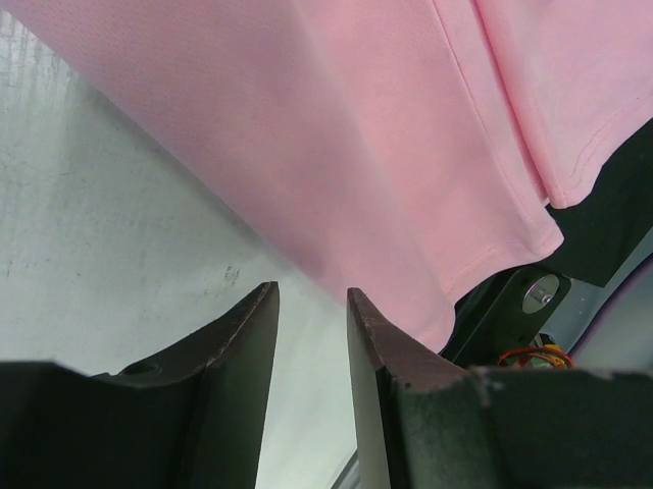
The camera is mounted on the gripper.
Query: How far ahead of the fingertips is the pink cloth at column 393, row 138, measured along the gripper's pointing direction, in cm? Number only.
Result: 5.3
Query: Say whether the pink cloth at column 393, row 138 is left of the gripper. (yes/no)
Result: No.
